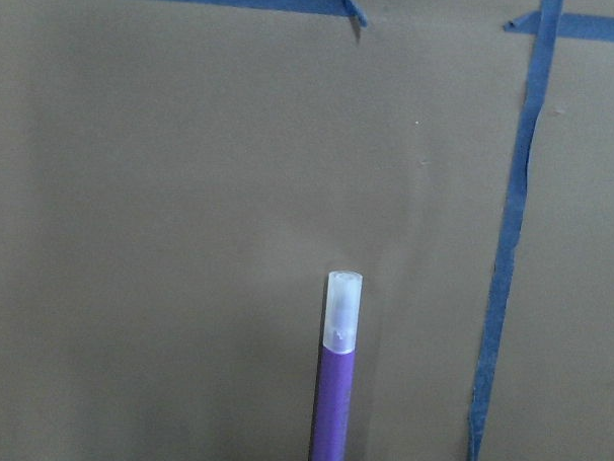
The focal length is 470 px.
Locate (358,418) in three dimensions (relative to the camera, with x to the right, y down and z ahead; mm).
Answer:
(26, 96, 241)

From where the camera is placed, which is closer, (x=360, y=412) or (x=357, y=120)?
(x=357, y=120)

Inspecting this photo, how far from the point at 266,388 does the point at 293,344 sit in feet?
0.09

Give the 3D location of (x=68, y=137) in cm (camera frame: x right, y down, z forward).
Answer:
(-10.4, -4.1, 20.3)

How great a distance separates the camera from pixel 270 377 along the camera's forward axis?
23.3 centimetres

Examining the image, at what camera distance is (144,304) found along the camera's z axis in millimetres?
221

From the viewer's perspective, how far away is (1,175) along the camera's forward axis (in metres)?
0.20

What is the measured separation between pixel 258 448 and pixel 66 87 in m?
0.19

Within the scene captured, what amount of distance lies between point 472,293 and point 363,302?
54 millimetres

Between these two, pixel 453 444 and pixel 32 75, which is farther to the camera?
pixel 453 444

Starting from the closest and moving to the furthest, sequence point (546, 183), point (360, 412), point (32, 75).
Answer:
point (32, 75) → point (546, 183) → point (360, 412)

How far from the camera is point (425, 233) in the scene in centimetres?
22.1

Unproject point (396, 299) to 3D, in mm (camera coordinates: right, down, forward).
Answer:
(43, 33, 228)

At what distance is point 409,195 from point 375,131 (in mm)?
34

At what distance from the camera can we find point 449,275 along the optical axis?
0.23m

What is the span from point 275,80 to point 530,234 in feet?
0.46

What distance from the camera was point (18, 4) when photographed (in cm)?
19.0

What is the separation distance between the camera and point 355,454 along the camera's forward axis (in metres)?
0.24

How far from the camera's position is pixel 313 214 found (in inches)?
8.51

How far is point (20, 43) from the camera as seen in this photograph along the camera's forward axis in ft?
0.64

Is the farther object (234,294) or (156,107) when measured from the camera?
(234,294)

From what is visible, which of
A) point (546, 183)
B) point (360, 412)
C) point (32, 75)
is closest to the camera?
point (32, 75)

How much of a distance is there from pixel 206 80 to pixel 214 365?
0.439 ft
